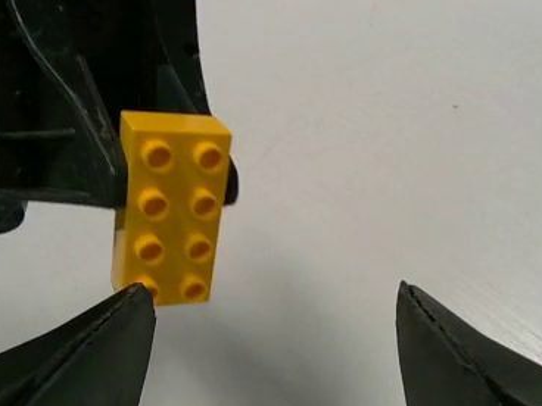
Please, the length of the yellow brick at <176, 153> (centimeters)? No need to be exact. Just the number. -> 6
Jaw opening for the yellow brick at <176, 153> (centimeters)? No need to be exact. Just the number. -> 3
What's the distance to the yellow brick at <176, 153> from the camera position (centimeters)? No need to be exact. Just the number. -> 18
